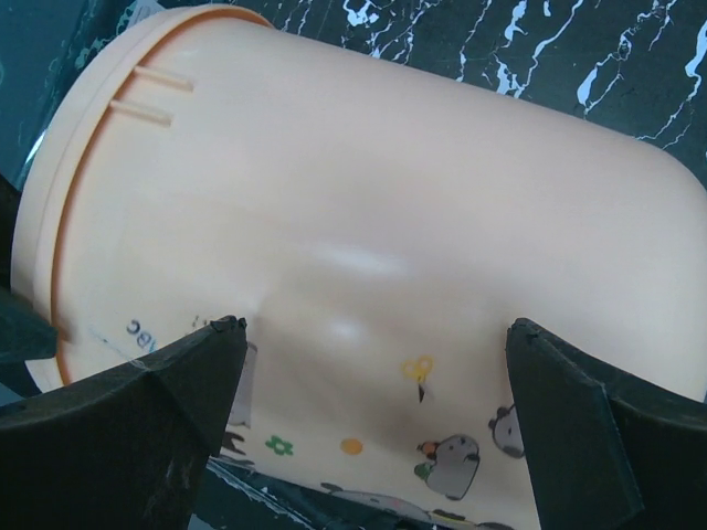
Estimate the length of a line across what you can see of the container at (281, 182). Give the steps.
Physical span ≈ 24.1 cm
Edge pixels: (31, 169), (705, 389)
Apparent span = √((705 − 31)² + (389 − 169)²) = 709 px
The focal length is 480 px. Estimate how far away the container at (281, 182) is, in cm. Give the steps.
Depth = focal length × physical span / apparent span = 480 × 24.1 / 709 = 16.3 cm
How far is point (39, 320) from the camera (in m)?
0.160
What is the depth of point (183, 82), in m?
0.165
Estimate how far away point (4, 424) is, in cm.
6.3
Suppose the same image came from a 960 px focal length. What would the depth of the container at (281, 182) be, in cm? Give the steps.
Depth = focal length × physical span / apparent span = 960 × 24.1 / 709 = 32.6 cm
